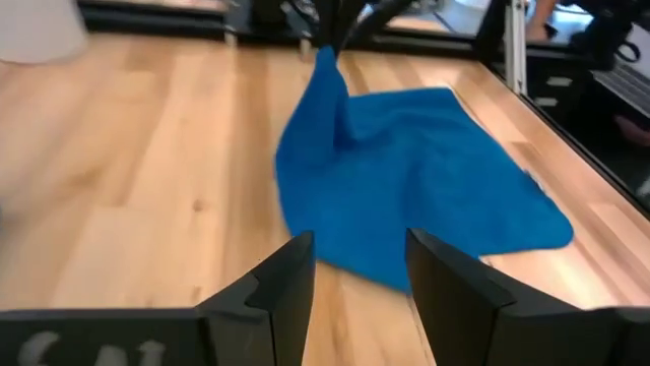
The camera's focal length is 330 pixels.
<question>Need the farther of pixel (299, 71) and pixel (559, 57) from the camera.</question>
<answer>pixel (559, 57)</answer>
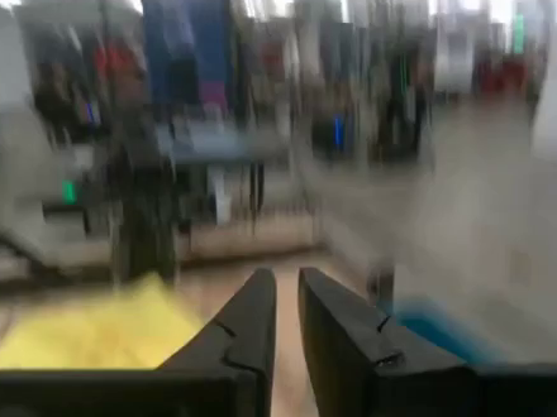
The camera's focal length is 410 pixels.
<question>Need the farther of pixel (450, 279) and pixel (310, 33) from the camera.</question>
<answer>pixel (310, 33)</answer>
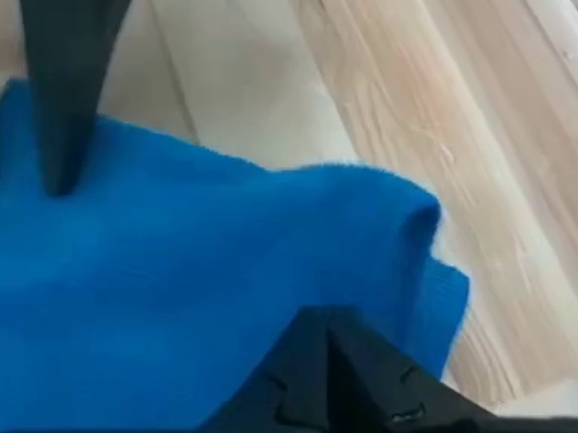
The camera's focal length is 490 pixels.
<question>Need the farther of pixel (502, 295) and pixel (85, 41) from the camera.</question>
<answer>pixel (502, 295)</answer>
